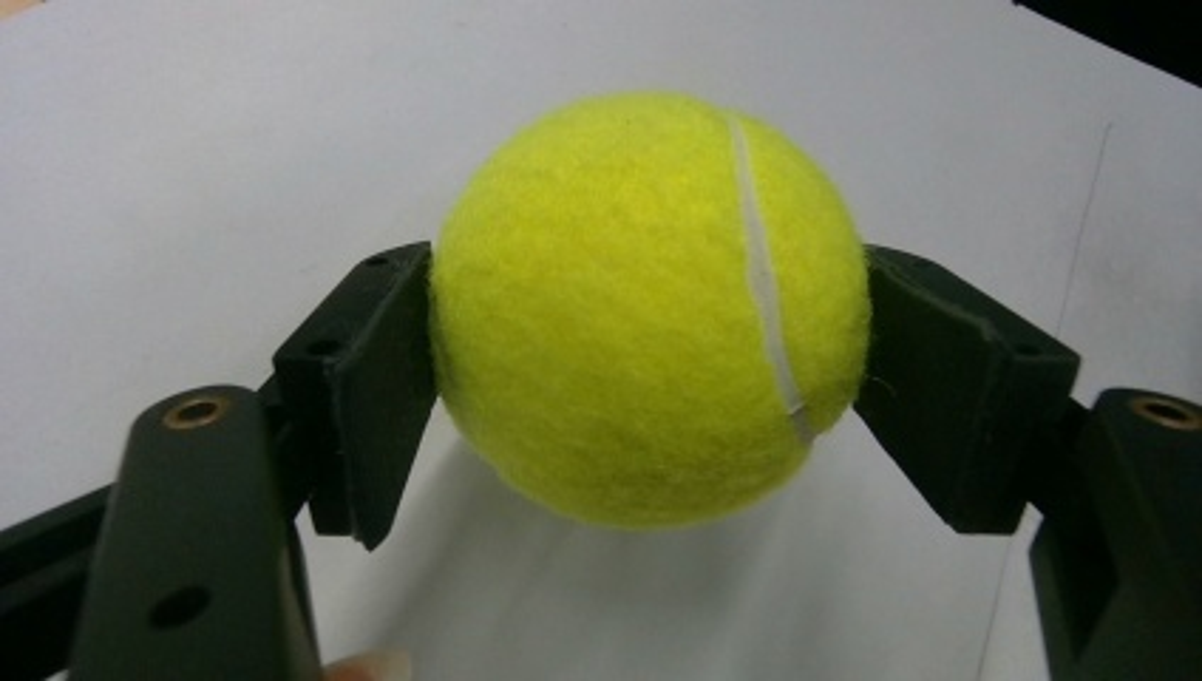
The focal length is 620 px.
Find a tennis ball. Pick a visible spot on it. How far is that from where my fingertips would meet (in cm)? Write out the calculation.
Where the fingertips would meet: pixel (627, 314), depth: about 10.8 cm
Tennis ball: pixel (647, 282), depth: about 7.9 cm
Ahead = object depth - fingertip depth = 7.9 - 10.8 = -2.9 cm
Right of the fingertips: about 0.1 cm
Down from the fingertips: about -0.3 cm
Distance = sqrt(ahead^2 + right^2 + down^2) = sqrt((-2.9)^2 + 0.1^2 + (-0.3)^2) = 2.9 cm
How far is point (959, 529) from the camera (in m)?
0.084
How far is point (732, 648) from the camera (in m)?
0.122
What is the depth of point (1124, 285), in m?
0.199
